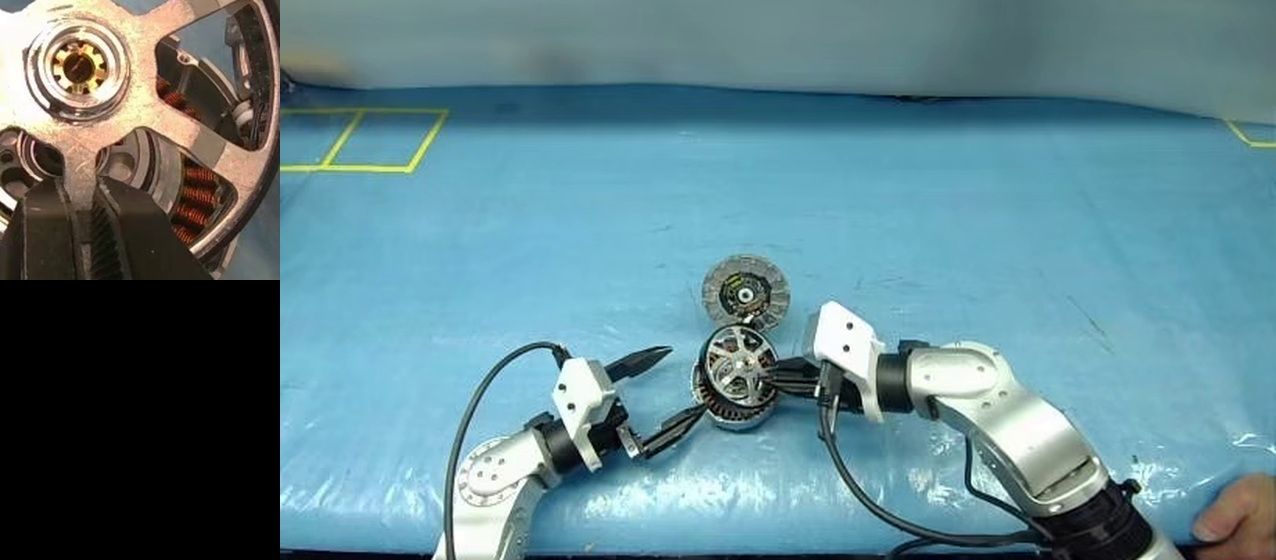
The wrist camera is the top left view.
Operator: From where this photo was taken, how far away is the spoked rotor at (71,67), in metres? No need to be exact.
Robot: 0.10
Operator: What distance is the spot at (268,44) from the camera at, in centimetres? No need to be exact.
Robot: 11
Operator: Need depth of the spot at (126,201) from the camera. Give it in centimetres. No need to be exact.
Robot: 9
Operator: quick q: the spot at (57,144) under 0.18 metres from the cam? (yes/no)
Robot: yes
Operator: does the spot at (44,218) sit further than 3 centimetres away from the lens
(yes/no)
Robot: yes
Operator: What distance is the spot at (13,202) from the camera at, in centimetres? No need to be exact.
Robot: 11
